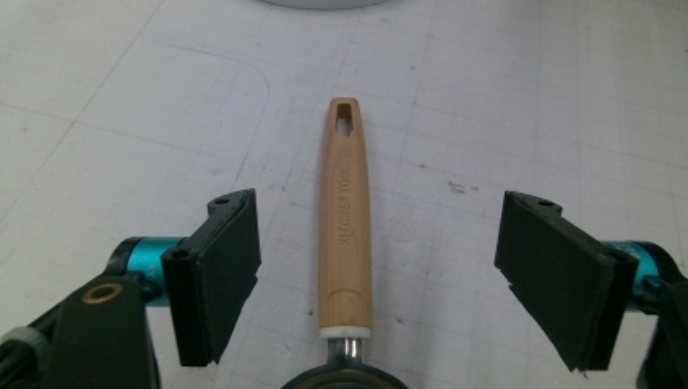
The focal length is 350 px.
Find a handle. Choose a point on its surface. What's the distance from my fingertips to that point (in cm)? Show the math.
Where the fingertips would meet: pixel (374, 217), depth ≈ 11.4 cm
Handle: pixel (344, 303), depth ≈ 13.9 cm
Forward = object depth - fingertip depth = 13.9 - 11.4 = 2.5 cm
Right of the fingertips ≈ -0.9 cm
Down from the fingertips ≈ 3.6 cm
Straight-line distance = √(forward² + right² + down²) = √(2.5² + (-0.9)² + 3.6²) = 4.5 cm
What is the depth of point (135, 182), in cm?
18.0
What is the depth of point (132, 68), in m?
0.212
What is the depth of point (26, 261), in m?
0.162
